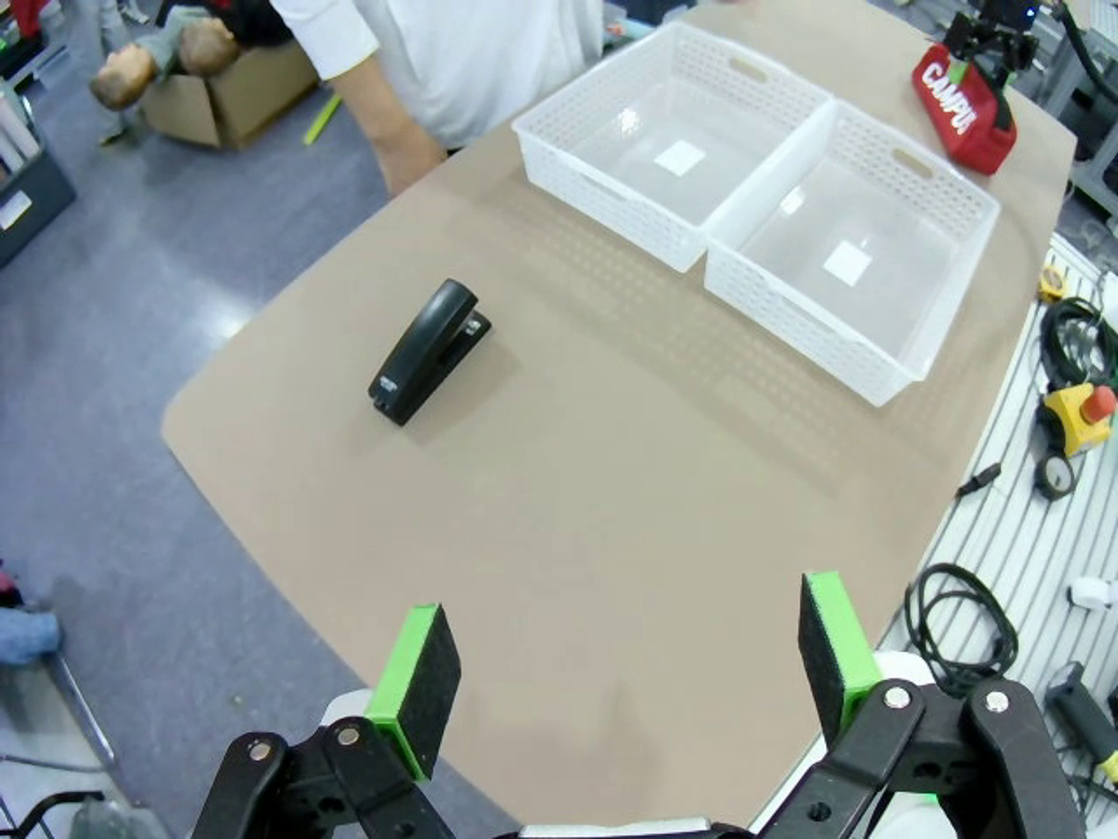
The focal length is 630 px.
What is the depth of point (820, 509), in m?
0.47
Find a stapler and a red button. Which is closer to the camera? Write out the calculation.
Stapler: pixel (428, 350), depth ≈ 48.3 cm
Red button: pixel (1103, 401), depth ≈ 55.5 cm
Compare the depths: 48.3 < 55.5
Closer to the camera: stapler
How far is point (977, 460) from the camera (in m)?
0.64
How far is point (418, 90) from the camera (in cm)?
69.4
